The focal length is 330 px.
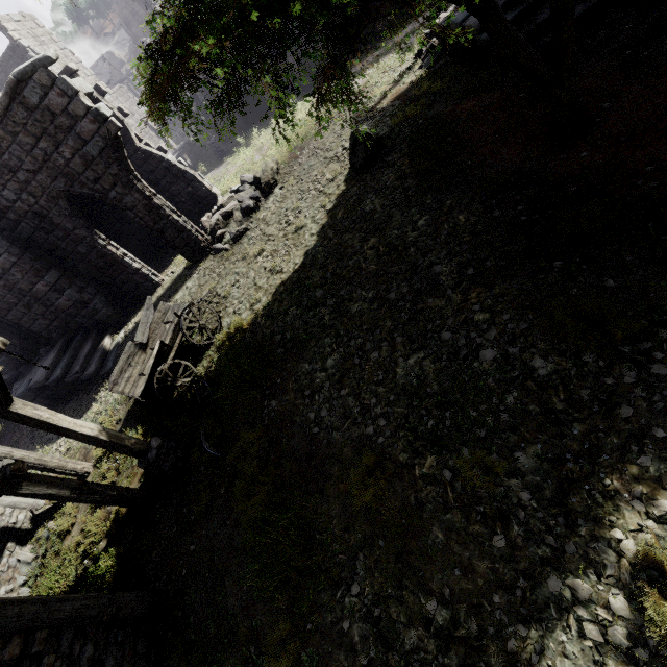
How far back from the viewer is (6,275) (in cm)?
1192

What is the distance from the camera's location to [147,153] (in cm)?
1355

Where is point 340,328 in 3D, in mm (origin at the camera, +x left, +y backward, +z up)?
(-152, -7473, 105)

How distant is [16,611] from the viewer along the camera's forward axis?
194 inches

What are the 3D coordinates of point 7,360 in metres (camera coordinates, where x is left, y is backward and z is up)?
(14.35, -14.70, -1.17)

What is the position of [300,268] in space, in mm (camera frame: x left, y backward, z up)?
(941, -9562, 1868)

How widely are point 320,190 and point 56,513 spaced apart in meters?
12.8

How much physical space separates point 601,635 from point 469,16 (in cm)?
1490

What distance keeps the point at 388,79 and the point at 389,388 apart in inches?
552

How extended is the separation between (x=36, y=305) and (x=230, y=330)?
9.13m

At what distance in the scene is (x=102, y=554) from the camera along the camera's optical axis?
7578 millimetres

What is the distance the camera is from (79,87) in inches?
397

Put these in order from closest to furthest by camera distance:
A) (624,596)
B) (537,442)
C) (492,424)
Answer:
(624,596) < (537,442) < (492,424)

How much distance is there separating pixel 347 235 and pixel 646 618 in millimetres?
8501

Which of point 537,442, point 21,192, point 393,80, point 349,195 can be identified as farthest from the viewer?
point 393,80

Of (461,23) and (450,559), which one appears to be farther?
(461,23)

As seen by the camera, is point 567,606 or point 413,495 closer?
point 567,606

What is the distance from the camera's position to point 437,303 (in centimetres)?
640

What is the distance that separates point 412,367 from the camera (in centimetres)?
598

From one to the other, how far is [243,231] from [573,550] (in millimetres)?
12460

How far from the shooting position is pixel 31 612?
5.05m

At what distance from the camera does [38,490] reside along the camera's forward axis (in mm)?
6453

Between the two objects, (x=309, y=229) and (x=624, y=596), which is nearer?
(x=624, y=596)
